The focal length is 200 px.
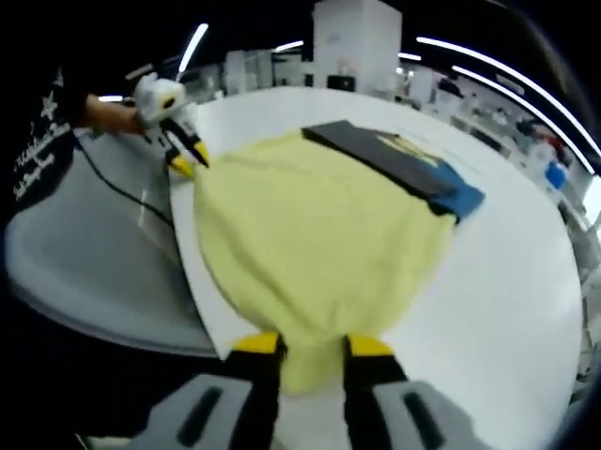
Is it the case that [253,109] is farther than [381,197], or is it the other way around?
[253,109]

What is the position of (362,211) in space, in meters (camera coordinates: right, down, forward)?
(0.057, -0.033, 0.200)

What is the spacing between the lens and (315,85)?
2.52 metres

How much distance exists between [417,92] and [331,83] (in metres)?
1.19

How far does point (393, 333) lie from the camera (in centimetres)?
11.8

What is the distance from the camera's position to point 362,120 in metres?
0.49

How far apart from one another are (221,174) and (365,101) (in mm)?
936

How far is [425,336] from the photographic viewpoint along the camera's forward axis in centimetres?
11.4

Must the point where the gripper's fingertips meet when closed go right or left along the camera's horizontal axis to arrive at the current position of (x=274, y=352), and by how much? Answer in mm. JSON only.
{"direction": "left", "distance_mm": 29}

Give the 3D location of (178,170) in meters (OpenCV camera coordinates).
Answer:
(-0.202, -0.114, 0.243)

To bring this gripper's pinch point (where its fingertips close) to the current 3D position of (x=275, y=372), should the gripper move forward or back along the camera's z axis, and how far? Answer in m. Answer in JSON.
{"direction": "back", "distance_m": 0.054}

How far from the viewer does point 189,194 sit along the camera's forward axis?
0.23 metres

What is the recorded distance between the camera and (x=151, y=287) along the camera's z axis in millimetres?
111

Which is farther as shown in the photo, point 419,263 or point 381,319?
point 419,263

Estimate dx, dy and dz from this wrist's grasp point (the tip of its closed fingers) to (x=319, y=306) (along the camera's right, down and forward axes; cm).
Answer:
(-0.4, -1.1, 0.5)

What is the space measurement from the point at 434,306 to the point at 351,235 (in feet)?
0.32

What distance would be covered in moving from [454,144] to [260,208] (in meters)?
0.62

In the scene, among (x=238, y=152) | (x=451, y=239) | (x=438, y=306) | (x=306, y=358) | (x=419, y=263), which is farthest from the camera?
(x=238, y=152)

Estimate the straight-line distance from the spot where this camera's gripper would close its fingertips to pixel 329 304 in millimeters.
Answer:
14

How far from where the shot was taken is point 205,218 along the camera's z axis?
7.73 inches

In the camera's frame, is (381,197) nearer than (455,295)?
No

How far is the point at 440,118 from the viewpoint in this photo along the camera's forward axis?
5.063ft

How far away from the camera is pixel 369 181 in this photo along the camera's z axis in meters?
0.24

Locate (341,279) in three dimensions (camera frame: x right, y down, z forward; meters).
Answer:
(0.025, 0.028, 0.147)

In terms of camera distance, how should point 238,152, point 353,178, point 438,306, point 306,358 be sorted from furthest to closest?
point 238,152 → point 353,178 → point 438,306 → point 306,358

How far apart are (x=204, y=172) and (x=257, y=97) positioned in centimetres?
105.4

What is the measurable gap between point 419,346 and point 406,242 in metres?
0.10
